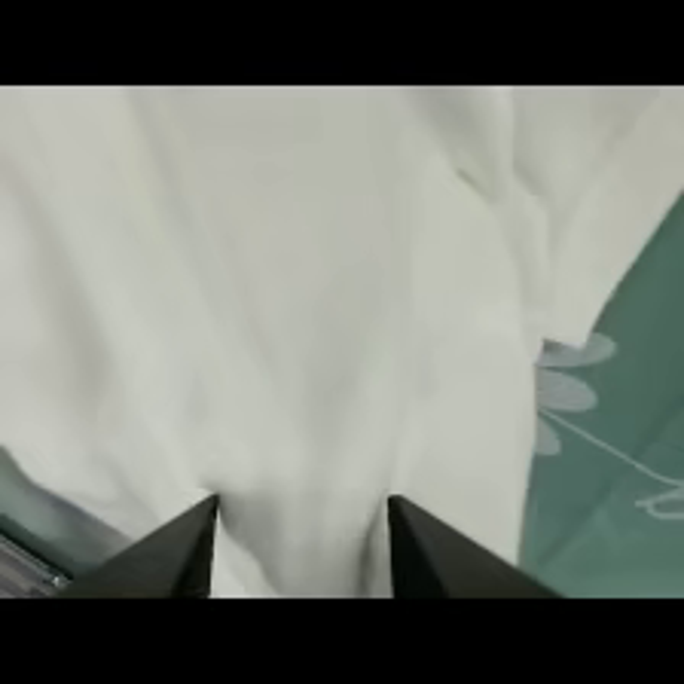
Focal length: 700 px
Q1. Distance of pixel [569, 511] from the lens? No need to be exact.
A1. 265 millimetres.

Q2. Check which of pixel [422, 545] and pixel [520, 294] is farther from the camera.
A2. Pixel [520, 294].

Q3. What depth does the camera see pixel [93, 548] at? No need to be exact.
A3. 352 millimetres.

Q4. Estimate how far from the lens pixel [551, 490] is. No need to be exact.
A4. 264 millimetres.

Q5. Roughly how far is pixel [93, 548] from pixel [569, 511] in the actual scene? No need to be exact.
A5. 226 millimetres.

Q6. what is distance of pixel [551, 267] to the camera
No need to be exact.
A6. 230 millimetres.

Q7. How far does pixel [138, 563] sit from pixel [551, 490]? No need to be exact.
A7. 175 millimetres.

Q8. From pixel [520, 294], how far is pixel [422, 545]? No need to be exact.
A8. 108 millimetres.

